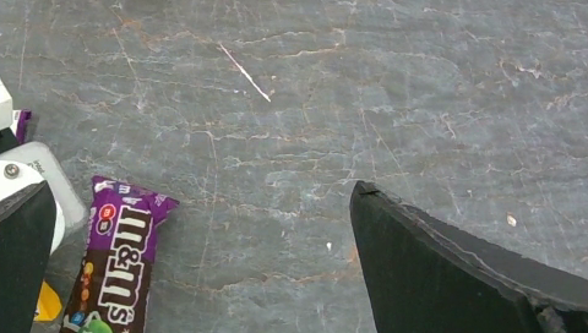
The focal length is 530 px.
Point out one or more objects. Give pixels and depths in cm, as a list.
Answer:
- purple-brown candy bag (113,274): 30.6 cm

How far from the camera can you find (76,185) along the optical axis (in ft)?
1.16

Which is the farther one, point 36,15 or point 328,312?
point 36,15

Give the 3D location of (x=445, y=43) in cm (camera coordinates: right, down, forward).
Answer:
(13.1, -11.0, 49.0)

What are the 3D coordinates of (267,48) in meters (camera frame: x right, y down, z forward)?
(-0.023, -0.099, 0.442)

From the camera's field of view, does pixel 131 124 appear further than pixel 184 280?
Yes

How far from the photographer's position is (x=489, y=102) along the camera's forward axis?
47.2 centimetres

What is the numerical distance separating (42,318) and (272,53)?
0.878 feet

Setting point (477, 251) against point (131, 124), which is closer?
point (477, 251)

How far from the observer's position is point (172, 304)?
337 mm

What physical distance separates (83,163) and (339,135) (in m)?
0.20

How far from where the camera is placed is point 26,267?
0.12m

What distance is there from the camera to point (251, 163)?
39.3cm

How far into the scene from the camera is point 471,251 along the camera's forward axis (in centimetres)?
9.9

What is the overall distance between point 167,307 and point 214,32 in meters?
0.23

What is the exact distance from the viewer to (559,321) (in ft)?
0.23

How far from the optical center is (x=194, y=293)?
344mm

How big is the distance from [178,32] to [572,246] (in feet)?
1.13
